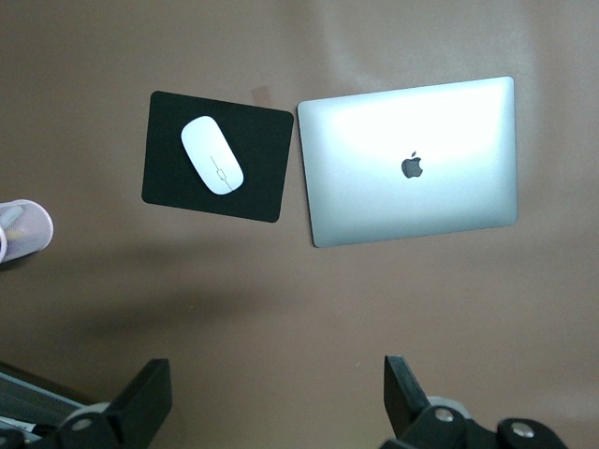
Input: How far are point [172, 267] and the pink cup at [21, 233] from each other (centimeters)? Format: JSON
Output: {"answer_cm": 21.4}
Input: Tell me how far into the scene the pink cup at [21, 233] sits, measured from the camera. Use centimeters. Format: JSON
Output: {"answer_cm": 51.4}
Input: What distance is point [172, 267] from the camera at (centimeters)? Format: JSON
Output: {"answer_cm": 55.7}
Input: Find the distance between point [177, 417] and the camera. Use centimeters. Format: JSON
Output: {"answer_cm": 60.1}
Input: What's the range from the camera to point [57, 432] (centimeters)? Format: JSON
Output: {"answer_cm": 10.1}
